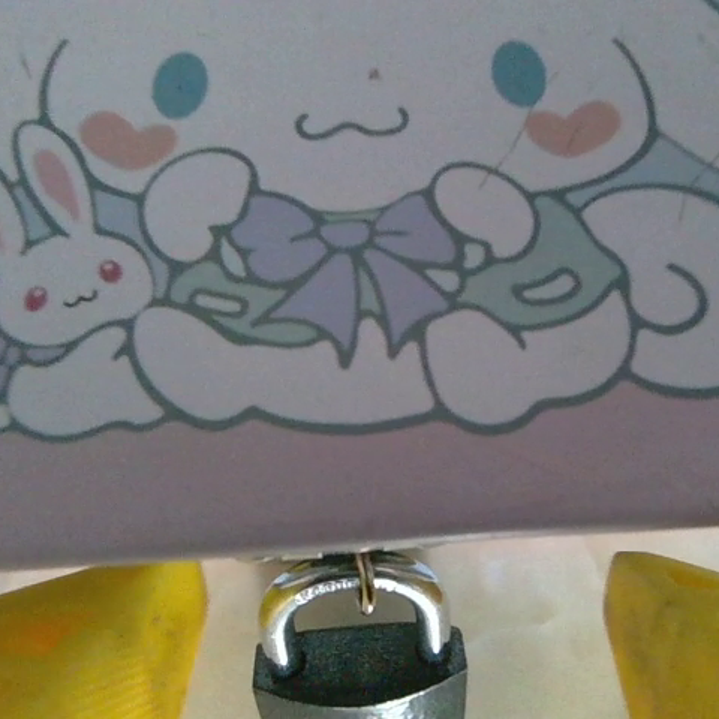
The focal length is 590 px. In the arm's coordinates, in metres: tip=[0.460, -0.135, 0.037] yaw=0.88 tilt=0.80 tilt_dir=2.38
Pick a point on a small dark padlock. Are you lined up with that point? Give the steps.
Small dark padlock: pixel (360, 664)
Where the gripper would land if lowered vertically: (405, 579)
Error right in the picture ≈ -0.007 m
Error up in the picture ≈ -0.014 m
Picture right, in the arm's axes = (cos(yaw), sin(yaw)) = (cos(0.88), sin(0.88)) = (0.637, 0.771)
Picture up, in the arm's axes = (-sin(yaw), cos(yaw)) = (-0.771, 0.637)
Move = error right × picture right + error up × picture up = -0.007 × (0.637, 0.771) + (-0.014) × (-0.771, 0.637) = (0.006, -0.014) m
Target = tip + move = (0.460, -0.135) + (0.006, -0.014) = (0.466, -0.149) m
Distance to move = √(0.006² + (-0.014)²) = 0.015 m
Lined up (within 0.02 m)? 0.015 < 0.02, so yes
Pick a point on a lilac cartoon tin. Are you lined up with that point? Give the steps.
Lilac cartoon tin: pixel (382, 270)
Where the gripper would land if lowered vertically: (405, 579)
Error right in the picture ≈ -0.006 m
Error up in the picture ≈ 0.026 m
Picture right, in the arm's axes = (cos(yaw), sin(yaw)) = (cos(0.88), sin(0.88)) = (0.637, 0.771)
Picture up, in the arm's axes = (-sin(yaw), cos(yaw)) = (-0.771, 0.637)
Move = error right × picture right + error up × picture up = -0.006 × (0.637, 0.771) + 0.026 × (-0.771, 0.637) = (-0.024, 0.012) m
Target = tip + move = (0.460, -0.135) + (-0.024, 0.012) = (0.436, -0.123) m
Distance to move = √((-0.024)² + 0.012²) = 0.027 m
Lined up (within 0.02 m)? 0.027 ≥ 0.02, so no
